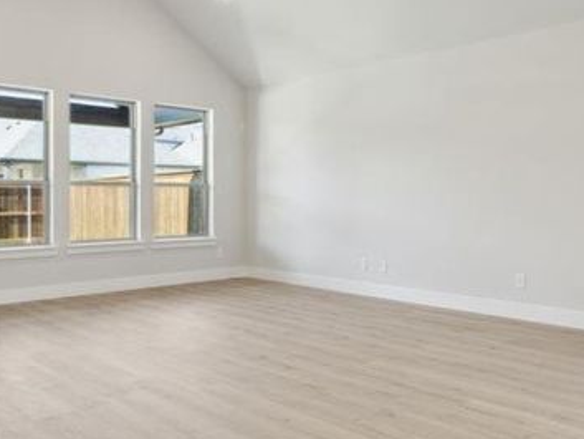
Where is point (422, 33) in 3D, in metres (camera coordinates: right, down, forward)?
(1.34, -1.88, 6.18)

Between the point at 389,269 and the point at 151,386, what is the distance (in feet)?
12.1

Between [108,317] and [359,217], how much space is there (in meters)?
2.95

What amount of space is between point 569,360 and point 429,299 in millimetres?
2321

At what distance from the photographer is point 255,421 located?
327cm

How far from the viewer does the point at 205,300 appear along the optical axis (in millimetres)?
6871

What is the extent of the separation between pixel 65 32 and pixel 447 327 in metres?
5.20

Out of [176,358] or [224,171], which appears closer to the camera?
[176,358]

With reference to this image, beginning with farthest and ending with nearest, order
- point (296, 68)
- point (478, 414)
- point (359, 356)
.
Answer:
point (296, 68)
point (359, 356)
point (478, 414)

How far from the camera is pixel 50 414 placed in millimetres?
3422

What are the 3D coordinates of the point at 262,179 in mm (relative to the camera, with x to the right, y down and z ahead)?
(-373, -552, 8584)

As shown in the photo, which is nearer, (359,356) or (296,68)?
(359,356)

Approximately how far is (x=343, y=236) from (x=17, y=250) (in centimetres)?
357

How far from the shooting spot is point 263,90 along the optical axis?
8.53 m

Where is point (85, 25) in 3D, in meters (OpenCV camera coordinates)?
(-2.32, -2.21, 7.26)

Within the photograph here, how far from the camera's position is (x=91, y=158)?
7.51 m

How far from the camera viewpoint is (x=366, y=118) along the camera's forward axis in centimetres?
713

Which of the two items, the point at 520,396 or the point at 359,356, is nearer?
the point at 520,396

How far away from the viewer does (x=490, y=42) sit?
5863 millimetres

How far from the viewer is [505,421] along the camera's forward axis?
10.4ft

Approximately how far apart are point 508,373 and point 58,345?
3.31m

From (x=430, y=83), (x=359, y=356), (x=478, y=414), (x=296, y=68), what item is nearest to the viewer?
(x=478, y=414)

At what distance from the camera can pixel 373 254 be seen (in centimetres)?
714
